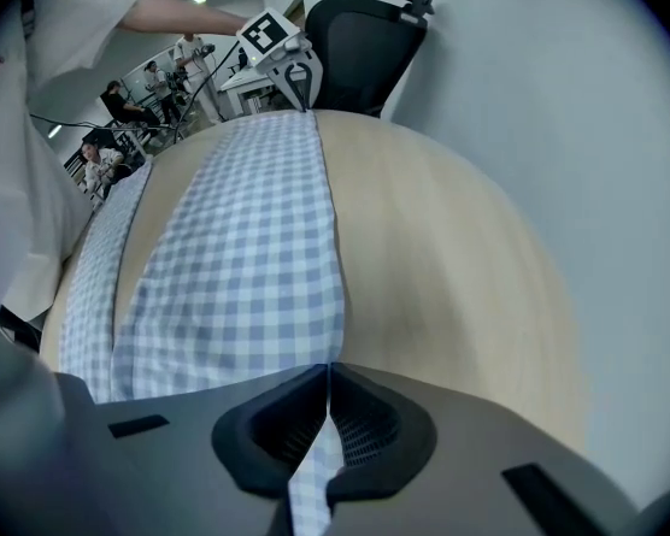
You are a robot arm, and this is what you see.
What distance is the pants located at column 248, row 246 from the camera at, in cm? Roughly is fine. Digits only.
16
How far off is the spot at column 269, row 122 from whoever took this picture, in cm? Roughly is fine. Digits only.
30
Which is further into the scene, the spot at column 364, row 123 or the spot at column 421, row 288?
spot at column 364, row 123
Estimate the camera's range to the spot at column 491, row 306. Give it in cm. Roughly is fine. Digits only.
13
